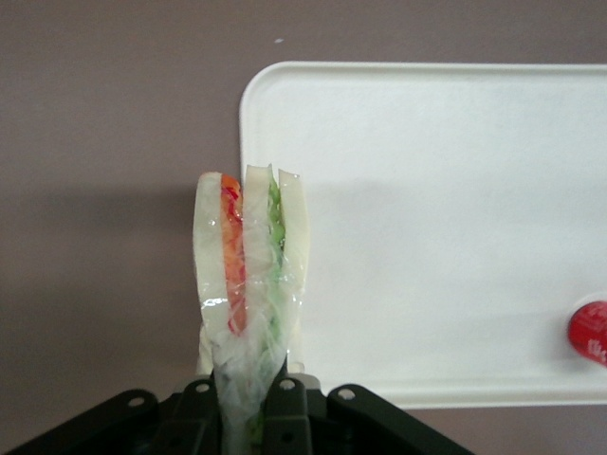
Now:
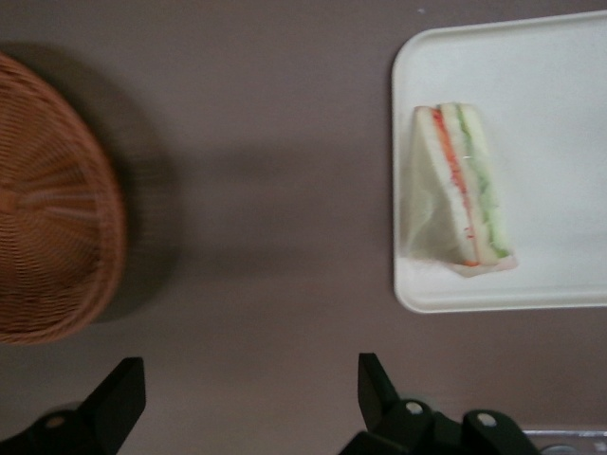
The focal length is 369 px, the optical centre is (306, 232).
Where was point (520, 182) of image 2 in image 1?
[400, 252]
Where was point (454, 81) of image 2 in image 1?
[318, 125]
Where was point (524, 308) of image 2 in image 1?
[413, 407]
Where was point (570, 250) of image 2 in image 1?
[462, 337]
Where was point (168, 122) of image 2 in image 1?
out of view
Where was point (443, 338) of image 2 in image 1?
hidden
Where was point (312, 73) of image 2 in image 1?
[143, 101]
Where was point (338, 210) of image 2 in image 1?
[178, 275]
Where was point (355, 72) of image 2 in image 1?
[197, 104]
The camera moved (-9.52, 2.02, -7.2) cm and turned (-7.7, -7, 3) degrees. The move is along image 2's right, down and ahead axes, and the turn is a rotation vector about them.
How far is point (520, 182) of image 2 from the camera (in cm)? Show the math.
Match in image 1: (400, 252)
Lens distortion: small
Without the rotation = (400, 252) rotated by (7.7, 7, -3) degrees = (450, 196)
Shift in x = 450 - 520 = -70 px
Pixels from centre = 450 - 306 = 144 px
Depth = (focal length * move right - pixels from centre * move ahead) / shift = (369 * (-9.52) - 144 * (-7.2)) / (-70) = (-3512.88 - (-1036.8)) / (-70) = -2476.08 / (-70) = 35.4 cm
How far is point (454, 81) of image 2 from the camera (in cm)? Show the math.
Match in image 1: (318, 125)
Lens distortion: small
Without the rotation = (318, 125) rotated by (7.7, 7, -3) degrees = (358, 65)
Shift in x = 358 - 454 = -96 px
Pixels from centre = 358 - 306 = 52 px
Depth = (focal length * move right - pixels from centre * move ahead) / shift = (369 * (-9.52) - 52 * (-7.2)) / (-96) = (-3512.88 - (-374.4)) / (-96) = -3138.48 / (-96) = 32.7 cm
